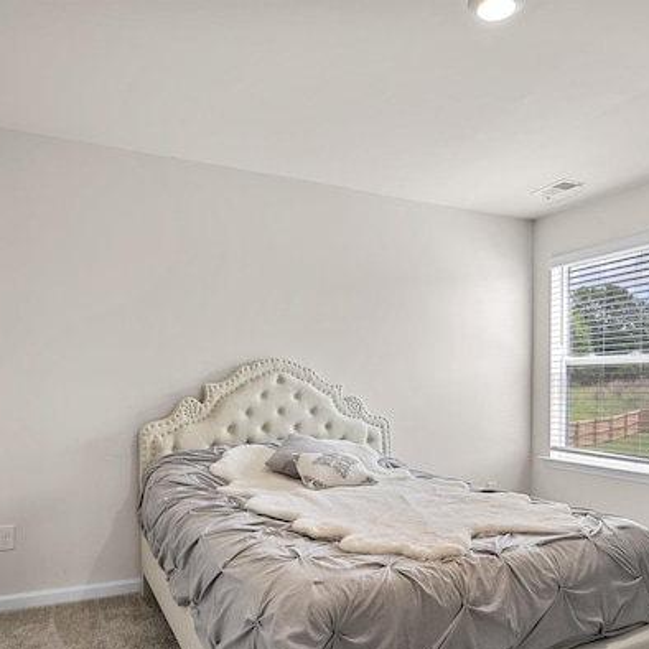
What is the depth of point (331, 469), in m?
2.90
